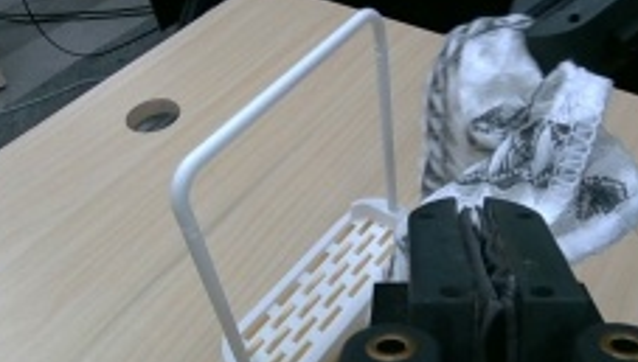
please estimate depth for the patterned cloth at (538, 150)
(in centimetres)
11.3 centimetres.
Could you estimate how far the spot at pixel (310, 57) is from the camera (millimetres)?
294 millimetres.
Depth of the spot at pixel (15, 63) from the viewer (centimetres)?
189.3 centimetres.
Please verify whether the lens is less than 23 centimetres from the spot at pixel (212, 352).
Nope.
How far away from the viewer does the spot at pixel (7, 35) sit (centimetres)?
200.2 centimetres.
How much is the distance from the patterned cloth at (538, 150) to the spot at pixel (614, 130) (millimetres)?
460 millimetres.
